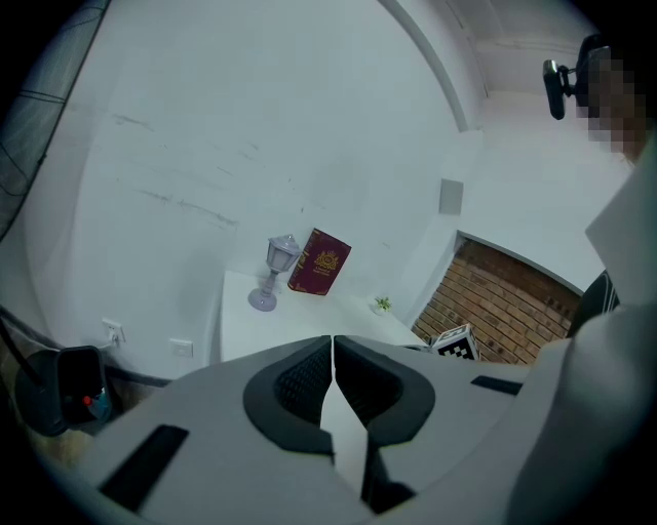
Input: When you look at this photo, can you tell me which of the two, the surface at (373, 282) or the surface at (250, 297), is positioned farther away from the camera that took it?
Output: The surface at (373, 282).
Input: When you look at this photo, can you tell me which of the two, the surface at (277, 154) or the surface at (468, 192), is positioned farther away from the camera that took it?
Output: The surface at (468, 192).
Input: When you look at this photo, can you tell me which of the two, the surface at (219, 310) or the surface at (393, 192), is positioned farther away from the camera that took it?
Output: The surface at (393, 192).
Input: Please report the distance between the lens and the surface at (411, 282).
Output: 93.0 cm.
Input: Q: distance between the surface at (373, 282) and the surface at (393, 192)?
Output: 45.7 cm.
